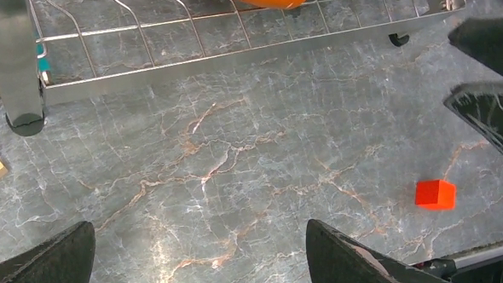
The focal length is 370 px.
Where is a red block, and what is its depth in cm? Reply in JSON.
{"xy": [437, 190], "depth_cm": 36.3}
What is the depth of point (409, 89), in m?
0.395
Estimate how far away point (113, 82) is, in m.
0.198
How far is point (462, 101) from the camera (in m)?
0.172
